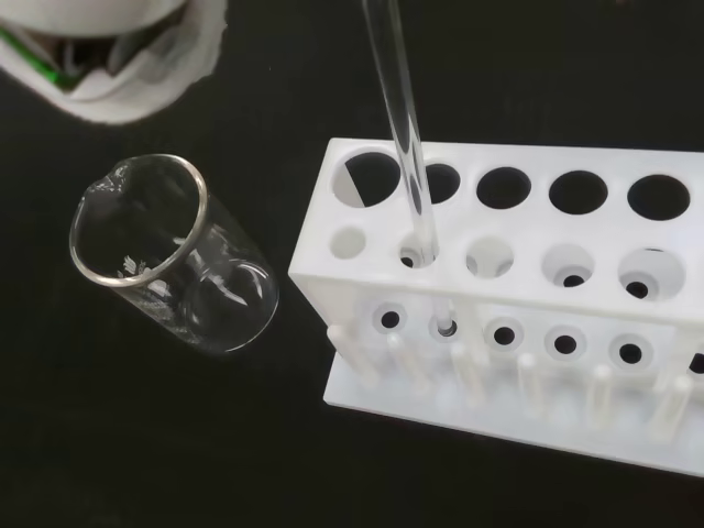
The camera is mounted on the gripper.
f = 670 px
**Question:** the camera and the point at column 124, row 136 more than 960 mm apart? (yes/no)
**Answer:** no

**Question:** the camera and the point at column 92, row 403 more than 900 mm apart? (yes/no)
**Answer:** no

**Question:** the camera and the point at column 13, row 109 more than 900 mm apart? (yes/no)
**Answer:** no

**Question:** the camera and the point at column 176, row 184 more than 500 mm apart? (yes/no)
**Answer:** no

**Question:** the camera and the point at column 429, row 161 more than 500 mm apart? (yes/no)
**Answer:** no

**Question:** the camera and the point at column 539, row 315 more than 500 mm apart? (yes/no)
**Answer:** no

